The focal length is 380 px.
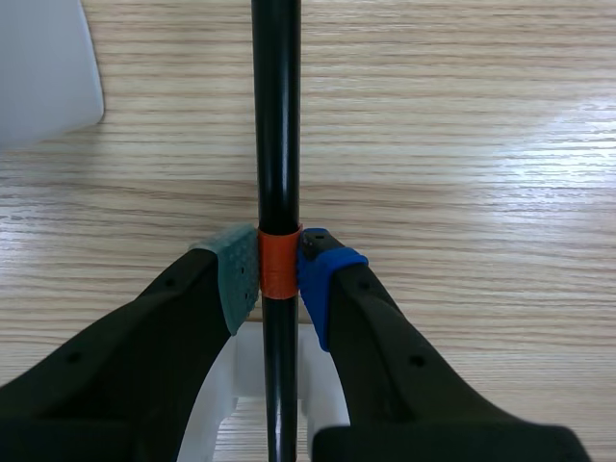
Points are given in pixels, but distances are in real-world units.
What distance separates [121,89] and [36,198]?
0.057m

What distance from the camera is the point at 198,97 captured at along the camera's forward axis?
129 mm

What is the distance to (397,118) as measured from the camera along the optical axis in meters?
0.133

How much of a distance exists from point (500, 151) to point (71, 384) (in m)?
0.144

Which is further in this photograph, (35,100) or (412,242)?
(412,242)

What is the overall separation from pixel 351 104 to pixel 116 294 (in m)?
0.125

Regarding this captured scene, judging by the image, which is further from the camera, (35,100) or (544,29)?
(544,29)

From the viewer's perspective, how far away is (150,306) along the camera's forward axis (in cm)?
7.4

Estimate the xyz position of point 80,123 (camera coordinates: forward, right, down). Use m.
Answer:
(0.117, -0.073, -0.033)

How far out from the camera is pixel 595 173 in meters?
0.143

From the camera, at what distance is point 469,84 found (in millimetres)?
129

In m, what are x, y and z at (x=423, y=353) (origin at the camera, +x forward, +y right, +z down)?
(0.065, 0.019, 0.022)

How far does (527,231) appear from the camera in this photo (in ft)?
0.502

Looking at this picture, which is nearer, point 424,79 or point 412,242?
point 424,79

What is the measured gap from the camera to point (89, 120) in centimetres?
12.2

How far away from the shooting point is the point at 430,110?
13.2cm

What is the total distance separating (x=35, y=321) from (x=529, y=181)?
0.219 m
